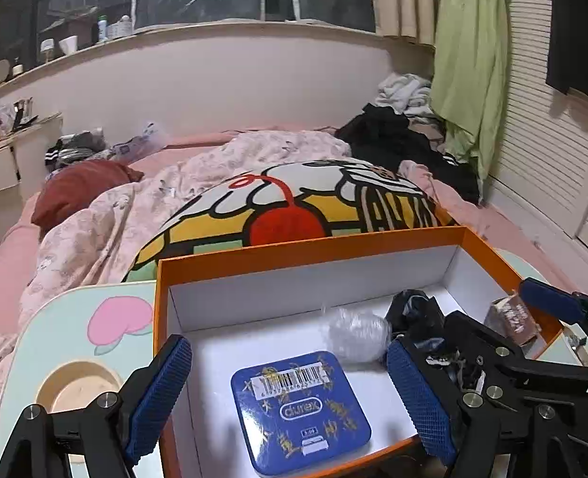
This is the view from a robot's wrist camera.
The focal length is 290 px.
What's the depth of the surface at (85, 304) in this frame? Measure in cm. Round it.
20 cm.
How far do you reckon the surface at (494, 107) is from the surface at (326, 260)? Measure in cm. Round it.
104 cm.
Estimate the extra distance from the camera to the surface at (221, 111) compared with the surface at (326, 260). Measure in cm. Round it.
96 cm.
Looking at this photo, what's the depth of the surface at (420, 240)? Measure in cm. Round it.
21 cm.
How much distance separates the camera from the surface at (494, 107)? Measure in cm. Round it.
78 cm.
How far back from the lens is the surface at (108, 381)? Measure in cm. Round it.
15 cm.
